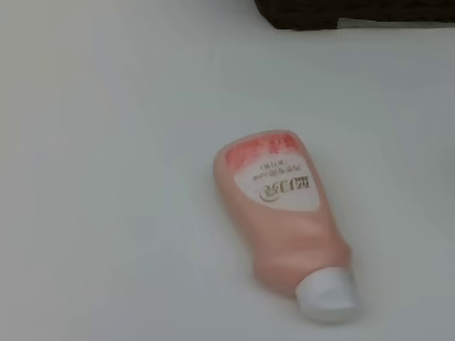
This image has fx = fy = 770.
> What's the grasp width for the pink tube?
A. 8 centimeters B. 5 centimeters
B
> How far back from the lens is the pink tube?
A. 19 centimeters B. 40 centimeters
B
